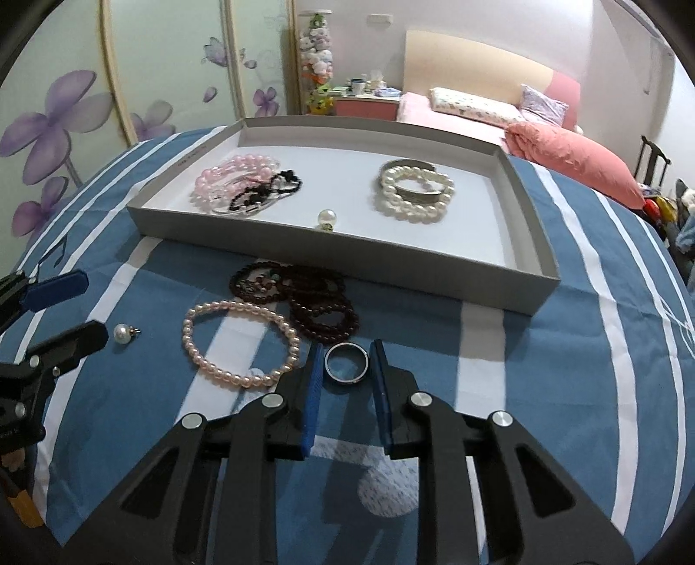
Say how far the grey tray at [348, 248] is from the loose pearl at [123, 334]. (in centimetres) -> 15.0 centimetres.
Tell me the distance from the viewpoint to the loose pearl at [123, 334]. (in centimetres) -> 12.2 centimetres.
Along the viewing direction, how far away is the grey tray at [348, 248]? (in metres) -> 0.136 metres.
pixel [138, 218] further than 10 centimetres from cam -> Yes.
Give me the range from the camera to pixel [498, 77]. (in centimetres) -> 129.3 centimetres.
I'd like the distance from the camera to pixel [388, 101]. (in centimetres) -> 150.2 centimetres.
